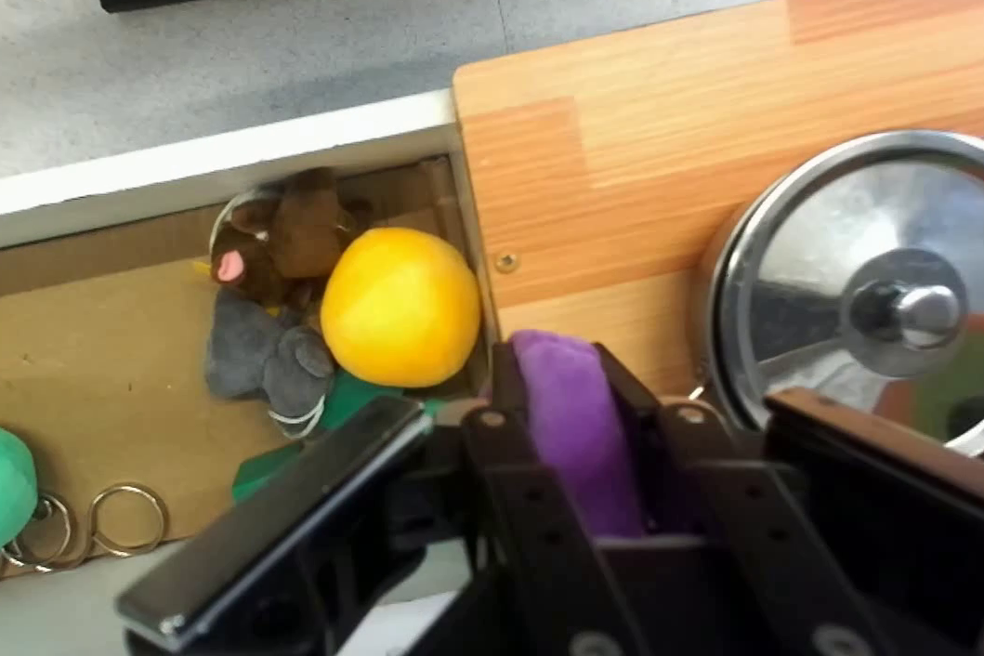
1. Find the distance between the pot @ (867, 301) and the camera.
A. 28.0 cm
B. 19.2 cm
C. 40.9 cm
B
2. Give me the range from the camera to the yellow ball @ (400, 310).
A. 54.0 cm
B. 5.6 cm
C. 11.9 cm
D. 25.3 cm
D
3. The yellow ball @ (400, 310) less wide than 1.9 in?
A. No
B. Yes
A
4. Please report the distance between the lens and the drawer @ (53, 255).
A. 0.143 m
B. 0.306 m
B
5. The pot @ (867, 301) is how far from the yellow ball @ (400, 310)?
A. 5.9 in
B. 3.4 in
A
